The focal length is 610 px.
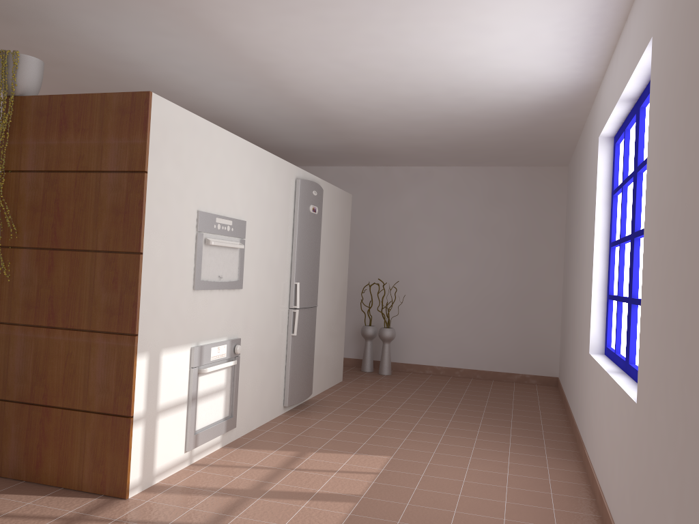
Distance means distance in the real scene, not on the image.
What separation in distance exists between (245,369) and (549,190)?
14.4 ft

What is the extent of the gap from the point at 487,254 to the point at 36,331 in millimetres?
5163

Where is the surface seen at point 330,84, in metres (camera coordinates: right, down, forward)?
(-0.14, -1.27, 4.34)

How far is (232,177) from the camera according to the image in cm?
385

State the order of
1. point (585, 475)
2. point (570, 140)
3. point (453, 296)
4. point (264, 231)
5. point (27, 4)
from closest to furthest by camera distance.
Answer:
1. point (27, 4)
2. point (585, 475)
3. point (264, 231)
4. point (570, 140)
5. point (453, 296)

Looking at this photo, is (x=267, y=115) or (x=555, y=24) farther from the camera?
(x=267, y=115)

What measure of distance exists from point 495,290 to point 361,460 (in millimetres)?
3822

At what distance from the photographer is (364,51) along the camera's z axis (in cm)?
366

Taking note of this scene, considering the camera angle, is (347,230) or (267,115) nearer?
(267,115)

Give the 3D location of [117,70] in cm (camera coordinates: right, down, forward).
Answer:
(-164, -135, 427)

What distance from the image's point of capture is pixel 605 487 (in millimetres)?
3036

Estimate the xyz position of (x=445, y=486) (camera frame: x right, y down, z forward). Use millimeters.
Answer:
(533, 1247, 3366)

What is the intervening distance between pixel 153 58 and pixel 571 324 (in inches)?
162

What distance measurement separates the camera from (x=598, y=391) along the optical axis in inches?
135

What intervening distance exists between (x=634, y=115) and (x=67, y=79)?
391 cm

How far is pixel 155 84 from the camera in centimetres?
455

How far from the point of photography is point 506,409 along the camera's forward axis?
5.45m

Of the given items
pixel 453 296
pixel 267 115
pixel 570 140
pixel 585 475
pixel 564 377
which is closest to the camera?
pixel 585 475

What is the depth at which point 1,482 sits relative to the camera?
3.09 meters

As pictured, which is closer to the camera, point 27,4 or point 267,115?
point 27,4

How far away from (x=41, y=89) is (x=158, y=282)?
8.95 ft

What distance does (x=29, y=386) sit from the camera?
123 inches

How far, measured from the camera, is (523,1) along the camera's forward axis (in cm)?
289
